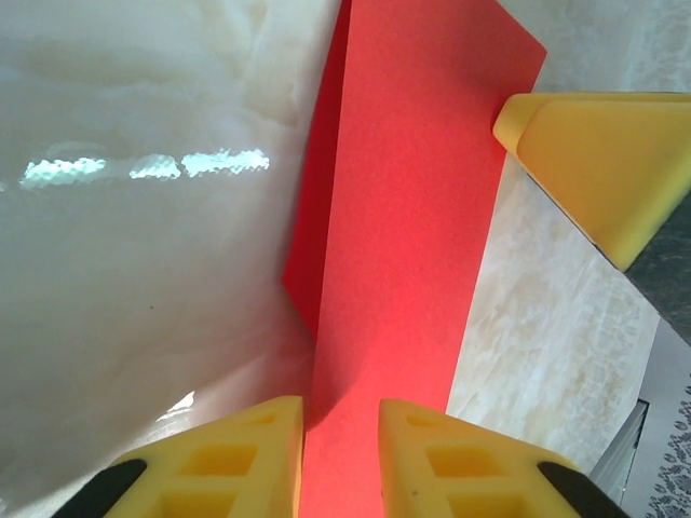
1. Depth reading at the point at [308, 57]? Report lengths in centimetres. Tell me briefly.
Depth: 9.5 centimeters.
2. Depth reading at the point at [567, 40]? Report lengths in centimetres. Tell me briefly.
Depth: 17.4 centimeters.
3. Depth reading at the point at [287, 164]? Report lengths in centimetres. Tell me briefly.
Depth: 9.9 centimeters.
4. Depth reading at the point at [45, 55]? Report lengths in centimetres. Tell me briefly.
Depth: 6.5 centimeters.
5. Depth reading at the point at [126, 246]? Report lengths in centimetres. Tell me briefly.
Depth: 8.0 centimeters.
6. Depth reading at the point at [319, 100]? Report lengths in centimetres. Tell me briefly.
Depth: 9.9 centimeters.
